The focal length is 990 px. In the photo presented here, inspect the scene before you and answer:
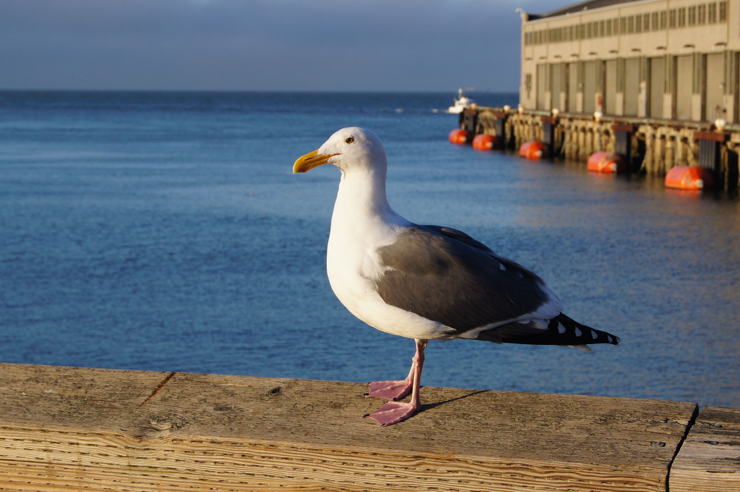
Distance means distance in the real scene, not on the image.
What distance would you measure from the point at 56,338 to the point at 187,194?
106 ft

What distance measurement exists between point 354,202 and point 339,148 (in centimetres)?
22

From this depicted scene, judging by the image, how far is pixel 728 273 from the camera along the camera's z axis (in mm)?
27842

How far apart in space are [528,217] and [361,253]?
3864 cm

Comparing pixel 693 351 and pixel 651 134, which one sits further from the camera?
pixel 651 134

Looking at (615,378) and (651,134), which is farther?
(651,134)

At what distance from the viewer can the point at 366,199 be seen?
4.00m

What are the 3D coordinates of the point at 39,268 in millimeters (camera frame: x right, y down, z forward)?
(-9893, 682, 29807)

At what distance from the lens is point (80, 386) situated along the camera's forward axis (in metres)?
3.68

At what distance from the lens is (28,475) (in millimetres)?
3090

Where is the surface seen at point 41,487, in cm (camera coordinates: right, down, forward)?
(-102, 75, 308)

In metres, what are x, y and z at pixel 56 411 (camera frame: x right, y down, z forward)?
(-1.04, 0.55, 3.32)

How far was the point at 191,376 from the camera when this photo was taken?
3.84m

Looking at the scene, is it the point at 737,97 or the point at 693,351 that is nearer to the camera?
the point at 693,351

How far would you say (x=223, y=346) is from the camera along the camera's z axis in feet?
65.1

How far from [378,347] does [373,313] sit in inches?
606

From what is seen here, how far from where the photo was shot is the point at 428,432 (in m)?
3.21

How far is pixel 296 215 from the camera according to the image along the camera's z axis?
139 feet

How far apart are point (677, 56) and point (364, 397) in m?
66.9

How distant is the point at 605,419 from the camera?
11.0 ft

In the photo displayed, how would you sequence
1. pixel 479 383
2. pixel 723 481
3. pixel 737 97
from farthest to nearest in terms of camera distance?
pixel 737 97, pixel 479 383, pixel 723 481

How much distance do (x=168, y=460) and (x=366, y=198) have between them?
1.41 m

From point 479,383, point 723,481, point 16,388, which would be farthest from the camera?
point 479,383
